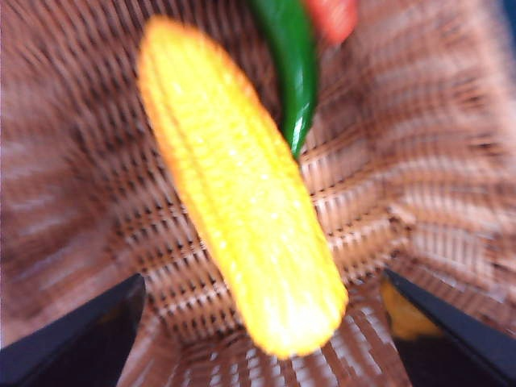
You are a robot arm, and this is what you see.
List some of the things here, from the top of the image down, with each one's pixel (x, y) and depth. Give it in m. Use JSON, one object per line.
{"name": "green chili pepper", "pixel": [285, 24], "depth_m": 0.139}
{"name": "brown wicker basket", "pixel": [408, 162], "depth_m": 0.163}
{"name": "yellow corn cob", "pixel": [241, 186], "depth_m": 0.126}

